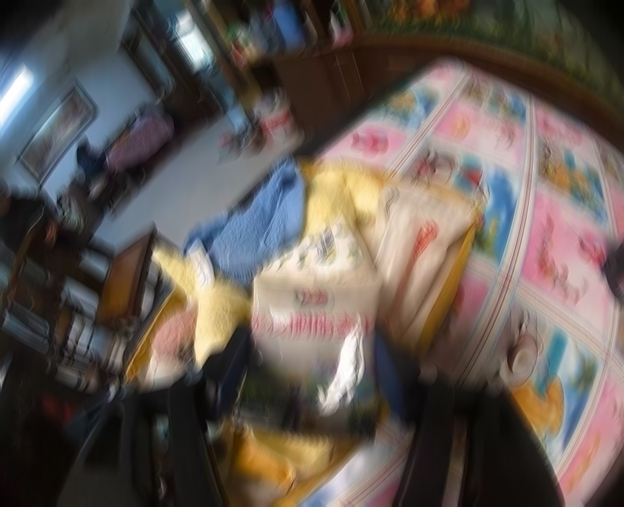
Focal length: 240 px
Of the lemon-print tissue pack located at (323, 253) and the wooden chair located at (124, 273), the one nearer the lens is the lemon-print tissue pack.
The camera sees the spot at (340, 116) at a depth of 13 inches.
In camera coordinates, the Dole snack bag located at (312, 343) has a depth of 4 inches.
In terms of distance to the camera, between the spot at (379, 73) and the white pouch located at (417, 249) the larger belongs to the spot at (379, 73).
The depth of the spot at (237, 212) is 8 inches.
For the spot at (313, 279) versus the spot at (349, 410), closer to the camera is the spot at (349, 410).
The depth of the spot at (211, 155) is 84 inches.
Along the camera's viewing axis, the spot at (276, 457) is 4 inches out.
